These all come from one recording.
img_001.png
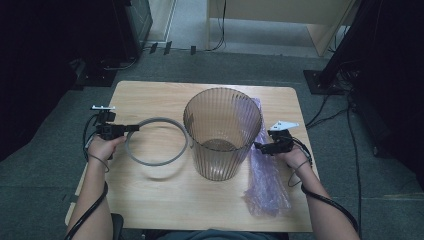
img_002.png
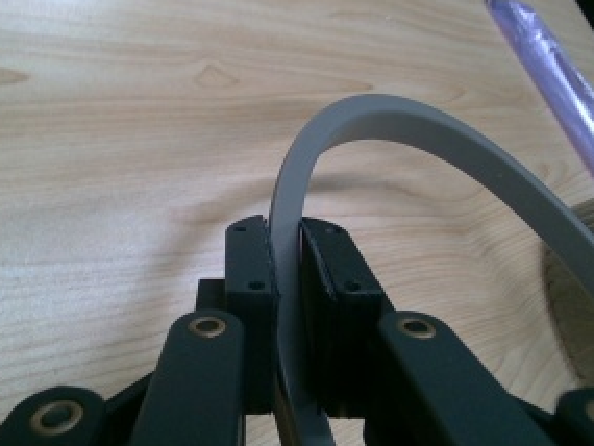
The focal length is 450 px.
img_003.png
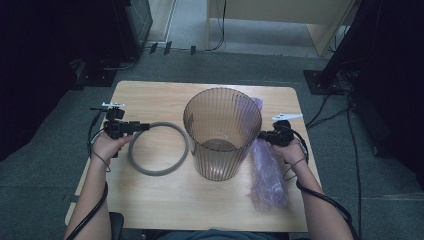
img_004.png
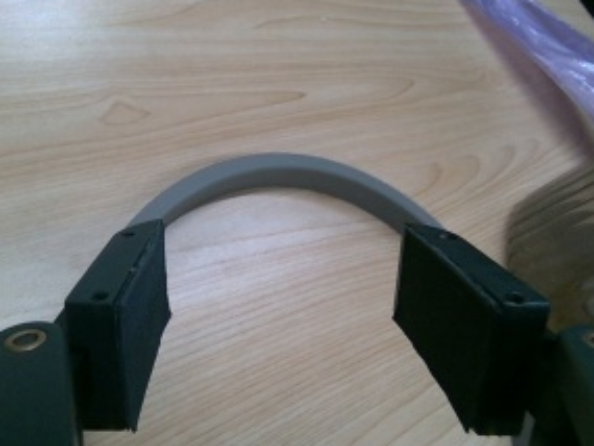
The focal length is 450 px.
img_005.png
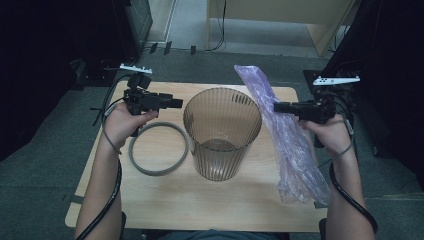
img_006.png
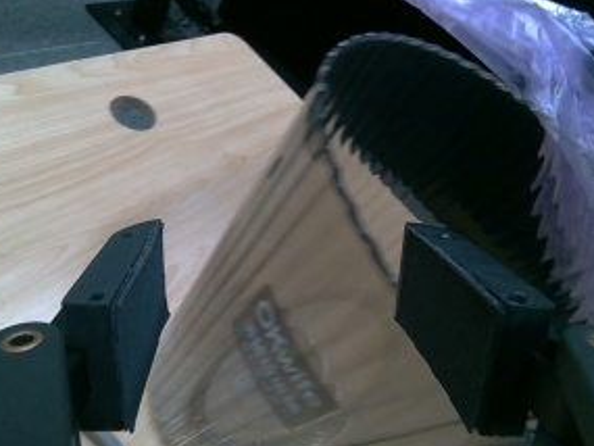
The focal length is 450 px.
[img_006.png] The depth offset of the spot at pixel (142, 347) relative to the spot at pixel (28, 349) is 2.0 cm.
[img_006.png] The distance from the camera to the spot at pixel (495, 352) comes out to 7.6 cm.
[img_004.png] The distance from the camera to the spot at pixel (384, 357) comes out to 19.9 cm.
